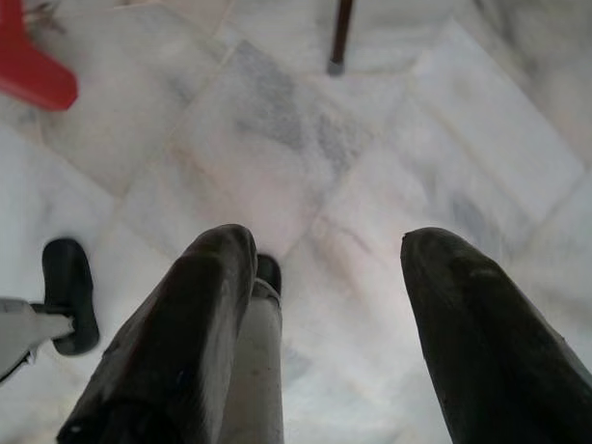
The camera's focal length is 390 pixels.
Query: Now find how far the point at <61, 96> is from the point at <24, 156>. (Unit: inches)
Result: Looks like 5 inches.
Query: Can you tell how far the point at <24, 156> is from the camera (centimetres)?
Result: Maybe 65 centimetres.
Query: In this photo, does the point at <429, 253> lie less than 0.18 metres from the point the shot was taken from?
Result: yes
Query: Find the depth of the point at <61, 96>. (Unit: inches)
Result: I'd estimate 24 inches.
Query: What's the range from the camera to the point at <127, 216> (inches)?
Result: That's 25 inches.
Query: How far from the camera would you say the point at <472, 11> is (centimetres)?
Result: 60 centimetres from the camera.
